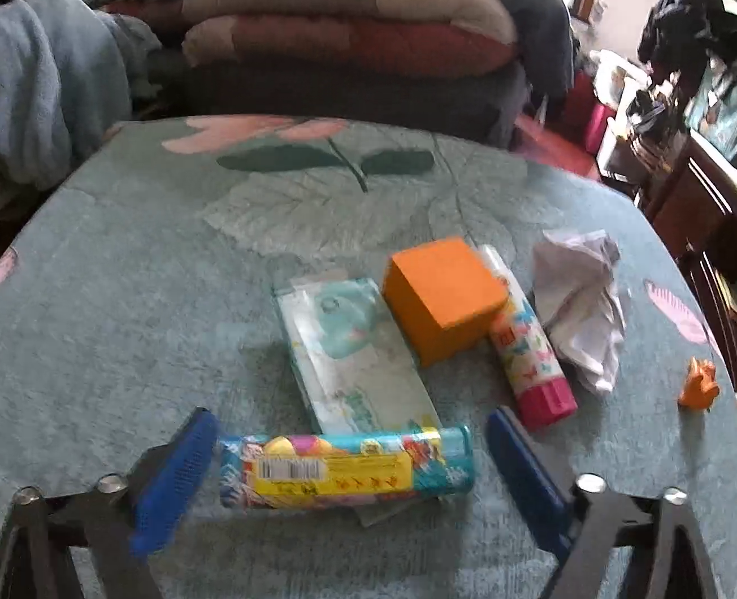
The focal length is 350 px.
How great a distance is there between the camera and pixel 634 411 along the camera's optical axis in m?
0.138

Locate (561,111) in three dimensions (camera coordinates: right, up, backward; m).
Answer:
(1.468, 1.427, -2.030)

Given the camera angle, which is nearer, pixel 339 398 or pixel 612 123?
pixel 339 398

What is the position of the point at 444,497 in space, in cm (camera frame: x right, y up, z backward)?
(2.8, -7.0, -10.7)

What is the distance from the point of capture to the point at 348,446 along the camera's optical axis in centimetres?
9.5

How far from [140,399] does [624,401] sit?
0.753 ft

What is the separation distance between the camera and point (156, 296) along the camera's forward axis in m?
0.143

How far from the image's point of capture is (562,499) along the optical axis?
0.063 m

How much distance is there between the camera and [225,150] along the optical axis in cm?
23.5

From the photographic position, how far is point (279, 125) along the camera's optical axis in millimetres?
269

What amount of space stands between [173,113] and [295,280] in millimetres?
626

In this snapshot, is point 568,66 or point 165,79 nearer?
point 568,66

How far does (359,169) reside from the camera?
233mm

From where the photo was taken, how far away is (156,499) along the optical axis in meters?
0.060

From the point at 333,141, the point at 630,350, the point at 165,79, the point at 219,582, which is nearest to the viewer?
the point at 219,582

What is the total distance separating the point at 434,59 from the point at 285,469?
1.514 feet

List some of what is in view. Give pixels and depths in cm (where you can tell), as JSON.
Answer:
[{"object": "orange crumpled scrap", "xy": [698, 378]}, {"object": "crumpled silver wrapper", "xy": [579, 299], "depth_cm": 14.4}, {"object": "colourful candy tube", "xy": [347, 471], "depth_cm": 9.0}, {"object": "orange box", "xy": [443, 299], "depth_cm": 11.9}, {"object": "pink-capped glue stick", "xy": [528, 355], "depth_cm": 12.7}, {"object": "teal tablecloth", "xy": [130, 321], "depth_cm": 13.3}]

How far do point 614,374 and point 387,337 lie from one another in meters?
0.114
